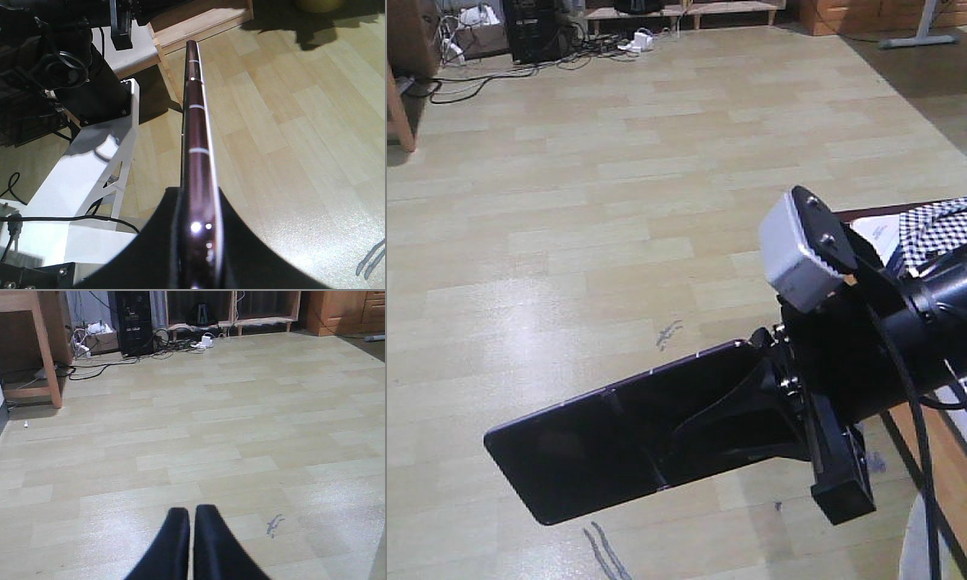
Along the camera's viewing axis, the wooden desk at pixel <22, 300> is 1.99 metres out.
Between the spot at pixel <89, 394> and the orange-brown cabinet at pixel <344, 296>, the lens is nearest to the spot at pixel <89, 394>.
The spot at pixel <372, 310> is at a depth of 3.35 metres.
